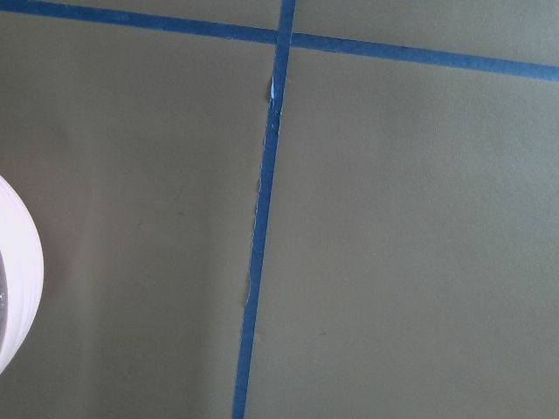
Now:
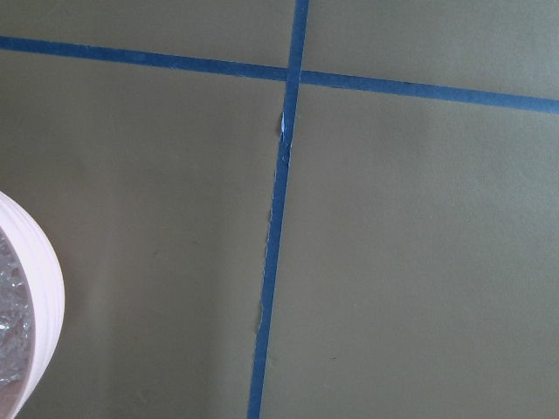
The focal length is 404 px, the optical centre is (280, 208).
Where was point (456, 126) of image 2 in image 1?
[453, 93]
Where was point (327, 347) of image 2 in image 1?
[317, 322]
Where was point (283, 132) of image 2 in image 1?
[273, 98]
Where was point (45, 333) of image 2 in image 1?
[20, 304]
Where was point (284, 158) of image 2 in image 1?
[273, 126]
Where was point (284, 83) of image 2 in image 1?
[274, 46]
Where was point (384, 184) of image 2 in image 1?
[378, 154]
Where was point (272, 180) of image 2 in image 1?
[261, 148]
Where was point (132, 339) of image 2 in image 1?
[116, 313]
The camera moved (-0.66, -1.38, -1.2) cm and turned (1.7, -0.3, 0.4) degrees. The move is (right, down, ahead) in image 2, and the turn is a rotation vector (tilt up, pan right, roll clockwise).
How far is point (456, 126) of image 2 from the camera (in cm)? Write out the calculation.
In image 1: (453, 93)
Lens distortion: small
With the camera's turn undone = (453, 93) rotated by (-1.7, 0.3, -0.4) degrees = (453, 104)
Parallax in y = 104 − 126 = -22 px
Pixels from centre = 104 − 208 = -104 px
Depth = (focal length × move down − pixels from centre × move ahead) / parallax = (404 × (-1.38) − (-104) × (-1.2)) / (-22) = (-557.52 − 124.8) / (-22) = -682.32 / (-22) = 31.0 cm
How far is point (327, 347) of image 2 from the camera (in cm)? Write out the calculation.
In image 1: (317, 322)
Lens distortion: small
With the camera's turn undone = (317, 322) rotated by (-1.7, 0.3, -0.4) degrees = (320, 335)
Parallax in y = 335 − 347 = -12 px
Pixels from centre = 335 − 208 = 127 px
Depth = (focal length × move down − pixels from centre × move ahead) / parallax = (404 × (-1.38) − 127 × (-1.2)) / (-12) = (-557.52 − (-152.4)) / (-12) = -405.12 / (-12) = 33.8 cm
